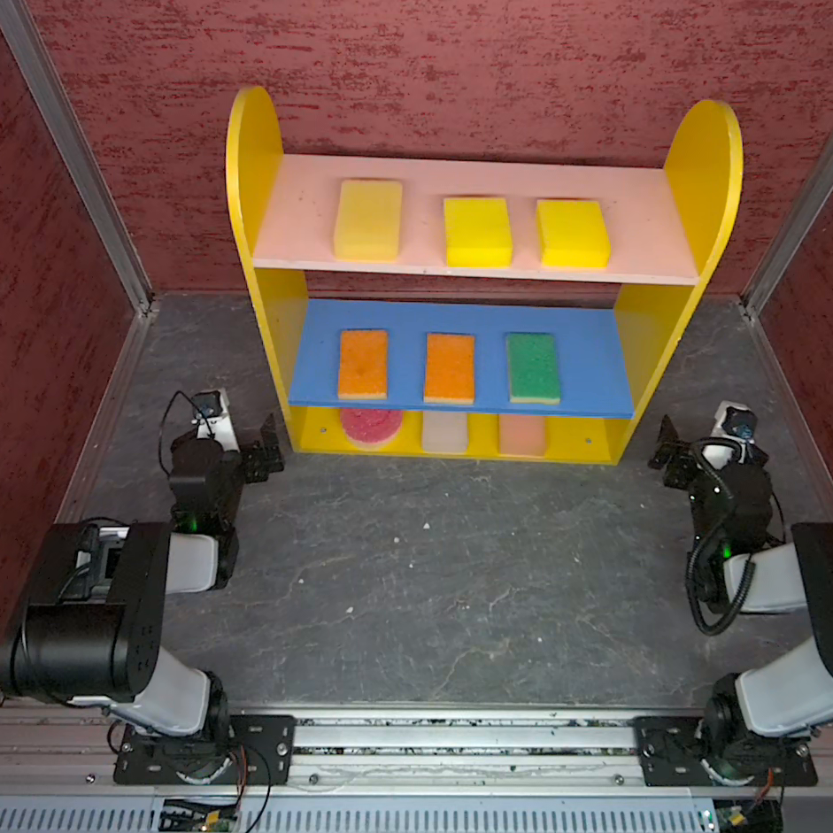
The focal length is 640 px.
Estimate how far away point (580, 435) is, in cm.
102.1
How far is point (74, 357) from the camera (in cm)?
104.7
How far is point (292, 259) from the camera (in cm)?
70.1
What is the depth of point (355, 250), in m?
0.695
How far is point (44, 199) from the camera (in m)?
0.960
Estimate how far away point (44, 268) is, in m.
0.958
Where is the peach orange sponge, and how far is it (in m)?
(520, 435), 1.000 m
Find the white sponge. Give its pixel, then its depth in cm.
(447, 434), 100.1 cm
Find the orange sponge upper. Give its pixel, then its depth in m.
(363, 355), 0.942 m
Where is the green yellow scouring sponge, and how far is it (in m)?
(534, 359), 0.938 m
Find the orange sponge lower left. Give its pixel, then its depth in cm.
(448, 377), 91.4 cm
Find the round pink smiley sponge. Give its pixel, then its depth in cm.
(366, 425), 99.7 cm
